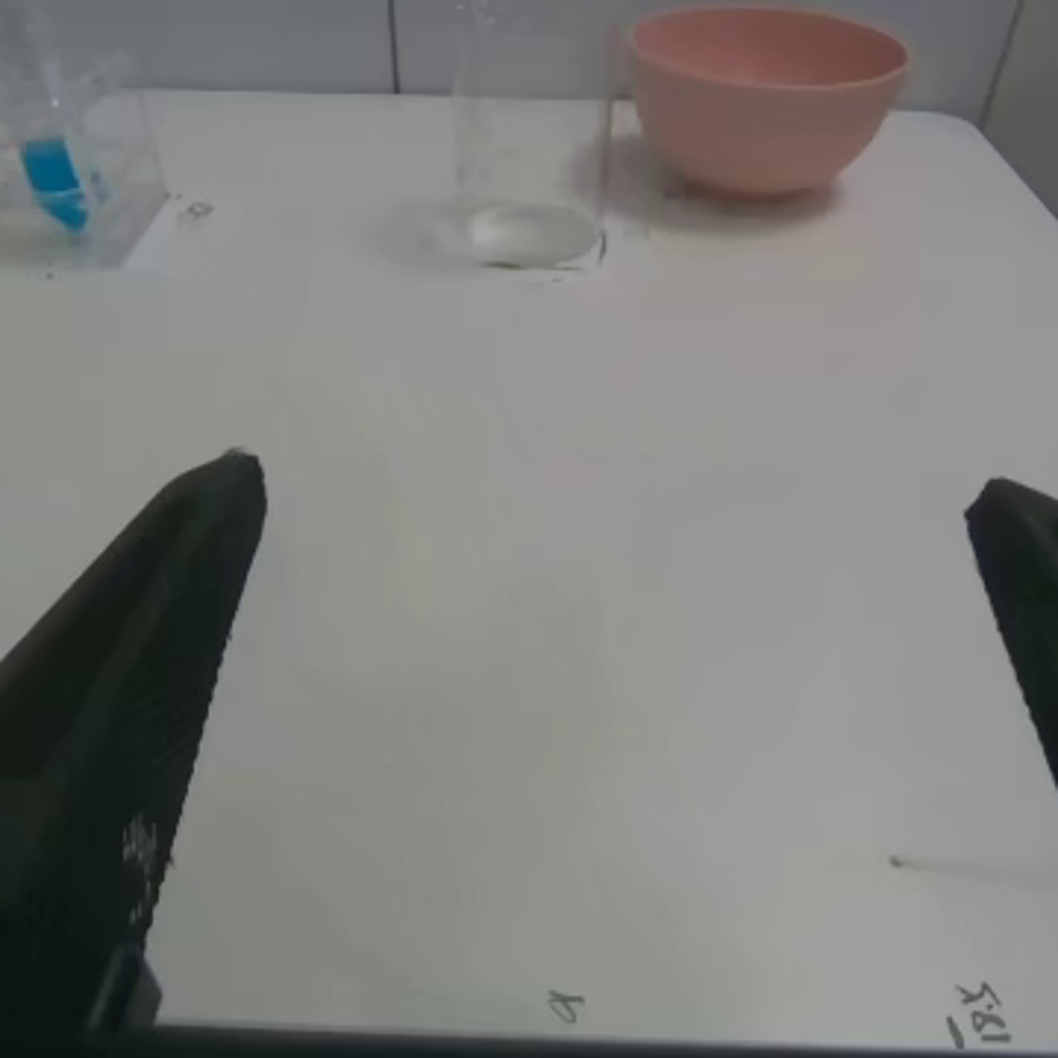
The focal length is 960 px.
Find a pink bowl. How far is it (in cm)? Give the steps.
Location: (762, 89)
Endpoints: (636, 101), (894, 101)
Span in the image = 894 - 636 = 258 px
Physical span ≈ 12.9 cm
Distance from the camera = focal length * physical span / span in the image = 960 * 12.9 / 258 = 48.0 cm
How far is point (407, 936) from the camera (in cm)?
22.1
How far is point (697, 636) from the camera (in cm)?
29.0
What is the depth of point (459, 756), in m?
0.26
